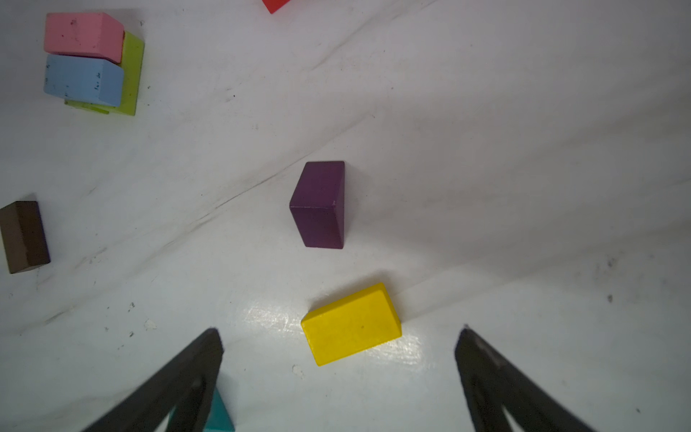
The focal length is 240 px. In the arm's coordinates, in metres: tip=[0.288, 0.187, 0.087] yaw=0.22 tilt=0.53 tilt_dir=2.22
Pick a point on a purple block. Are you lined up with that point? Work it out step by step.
Purple block: at (318, 206)
Spot straight below the gripper: (360, 282)
Error right in the picture ≈ -0.020 m
Error up in the picture ≈ 0.051 m
Picture right, in the arm's axes = (cos(yaw), sin(yaw)) = (cos(0.22), sin(0.22)) = (0.976, 0.218)
Picture up, in the arm's axes = (-sin(yaw), cos(yaw)) = (-0.218, 0.976)
Move = error right · picture right + error up · picture up = -0.020 · (0.976, 0.218) + 0.051 · (-0.218, 0.976) = (-0.031, 0.045) m
Goal = tip + move = (0.288, 0.187) + (-0.031, 0.045) = (0.257, 0.232) m
Distance to move = √((-0.031)² + 0.045²) = 0.055 m
Lined up (within 0.02 m)? 0.055 ≥ 0.02, so no
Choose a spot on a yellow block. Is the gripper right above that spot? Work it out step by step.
Yellow block: at (351, 323)
Spot straight below the gripper: (360, 282)
Error right in the picture ≈ -0.005 m
Error up in the picture ≈ -0.020 m
Picture right, in the arm's axes = (cos(yaw), sin(yaw)) = (cos(0.22), sin(0.22)) = (0.976, 0.218)
Picture up, in the arm's axes = (-sin(yaw), cos(yaw)) = (-0.218, 0.976)
Move = error right · picture right + error up · picture up = -0.005 · (0.976, 0.218) + (-0.020) · (-0.218, 0.976) = (-0.001, -0.021) m
Goal = tip + move = (0.288, 0.187) + (-0.001, -0.021) = (0.287, 0.166) m
Distance to move = √((-0.001)² + (-0.021)²) = 0.021 m
Lined up (within 0.02 m)? 0.021 ≥ 0.02, so no
